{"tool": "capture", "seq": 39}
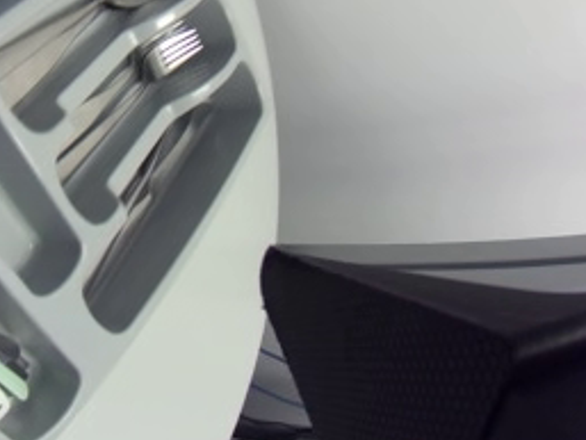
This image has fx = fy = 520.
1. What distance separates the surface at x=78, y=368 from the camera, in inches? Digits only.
10.6
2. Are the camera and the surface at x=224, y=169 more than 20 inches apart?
no
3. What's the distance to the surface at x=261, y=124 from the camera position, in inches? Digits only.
17.6
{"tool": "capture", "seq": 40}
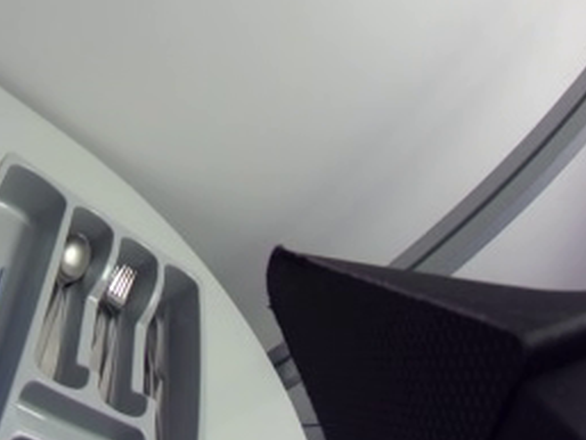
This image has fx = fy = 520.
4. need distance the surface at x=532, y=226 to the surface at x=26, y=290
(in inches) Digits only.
39.7
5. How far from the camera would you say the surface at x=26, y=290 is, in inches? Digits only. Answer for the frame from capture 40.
17.2
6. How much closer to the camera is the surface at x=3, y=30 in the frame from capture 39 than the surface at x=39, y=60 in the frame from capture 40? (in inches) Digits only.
17.6
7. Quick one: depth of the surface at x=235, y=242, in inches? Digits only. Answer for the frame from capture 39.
20.6
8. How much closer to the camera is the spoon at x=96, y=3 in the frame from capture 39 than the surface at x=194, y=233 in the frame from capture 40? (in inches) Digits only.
23.0
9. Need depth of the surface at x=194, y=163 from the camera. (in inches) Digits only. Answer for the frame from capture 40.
32.1
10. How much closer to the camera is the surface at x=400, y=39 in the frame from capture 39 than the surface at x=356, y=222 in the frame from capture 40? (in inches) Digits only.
12.6
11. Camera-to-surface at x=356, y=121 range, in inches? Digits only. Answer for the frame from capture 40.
32.9
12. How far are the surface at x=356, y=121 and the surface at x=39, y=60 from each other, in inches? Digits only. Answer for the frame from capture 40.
19.9
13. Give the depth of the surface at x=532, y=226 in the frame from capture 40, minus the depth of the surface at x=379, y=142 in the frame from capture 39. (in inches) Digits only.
11.9
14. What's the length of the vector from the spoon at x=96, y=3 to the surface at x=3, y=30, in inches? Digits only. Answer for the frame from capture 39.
5.1
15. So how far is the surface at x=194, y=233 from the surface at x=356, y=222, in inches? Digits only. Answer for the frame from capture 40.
11.7
